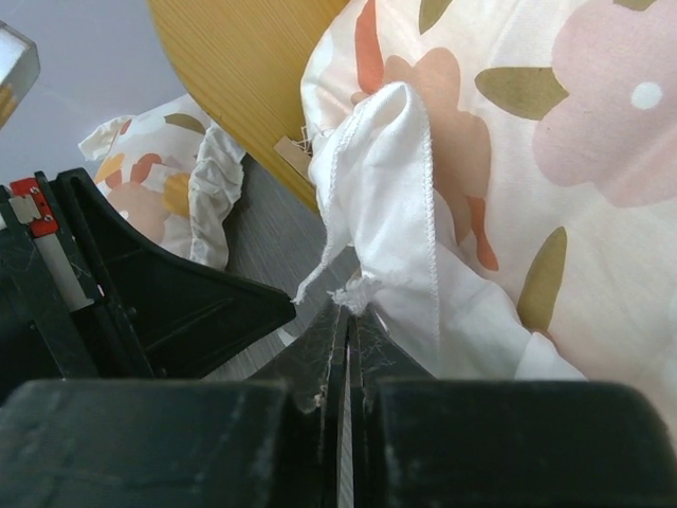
The spot at [126, 348] sits 17.9 centimetres from the camera.
The estimated depth of the spot at [394, 181] from the camera is 13.1 centimetres.
Between the spot at [126, 348] and the spot at [288, 254], the distance is 17.6 centimetres.
Looking through the camera, the spot at [117, 38] is about 43.3 centimetres away.
The distance of the spot at [117, 38] from the spot at [195, 259] is about 25.0 centimetres.
